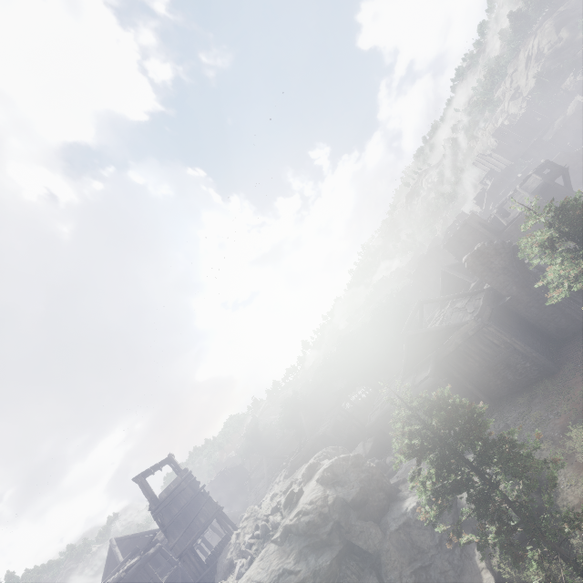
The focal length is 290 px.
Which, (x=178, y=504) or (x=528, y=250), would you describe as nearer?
(x=528, y=250)

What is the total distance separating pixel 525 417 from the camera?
57.4 feet

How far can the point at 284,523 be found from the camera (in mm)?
15180

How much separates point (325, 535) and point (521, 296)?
782 inches

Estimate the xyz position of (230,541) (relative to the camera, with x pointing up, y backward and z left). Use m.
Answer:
(-16.62, -19.38, 4.03)

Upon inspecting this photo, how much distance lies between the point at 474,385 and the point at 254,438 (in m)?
68.3

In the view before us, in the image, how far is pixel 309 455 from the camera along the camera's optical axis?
37938mm

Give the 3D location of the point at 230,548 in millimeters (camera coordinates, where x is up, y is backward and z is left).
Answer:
(-16442, -18625, 3871)

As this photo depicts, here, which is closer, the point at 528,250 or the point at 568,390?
the point at 528,250

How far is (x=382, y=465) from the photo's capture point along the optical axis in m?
23.6

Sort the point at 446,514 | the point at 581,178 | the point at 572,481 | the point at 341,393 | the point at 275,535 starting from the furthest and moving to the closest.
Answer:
1. the point at 581,178
2. the point at 341,393
3. the point at 275,535
4. the point at 446,514
5. the point at 572,481

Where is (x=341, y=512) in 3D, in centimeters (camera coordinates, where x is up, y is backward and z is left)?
(-1070, -1412, -240)

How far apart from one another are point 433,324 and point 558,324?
12509mm

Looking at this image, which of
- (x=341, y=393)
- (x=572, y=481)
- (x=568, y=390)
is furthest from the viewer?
(x=341, y=393)

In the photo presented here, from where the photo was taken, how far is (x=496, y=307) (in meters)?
22.1

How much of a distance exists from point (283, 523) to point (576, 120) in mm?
112964

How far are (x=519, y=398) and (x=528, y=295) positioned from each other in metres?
7.15

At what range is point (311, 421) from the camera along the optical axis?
42375 mm

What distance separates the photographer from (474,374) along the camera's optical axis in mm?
21781

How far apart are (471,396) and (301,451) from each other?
24007mm

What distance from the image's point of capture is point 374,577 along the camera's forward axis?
40.5 ft

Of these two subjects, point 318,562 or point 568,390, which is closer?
point 318,562

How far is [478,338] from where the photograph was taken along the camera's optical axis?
20.7 metres
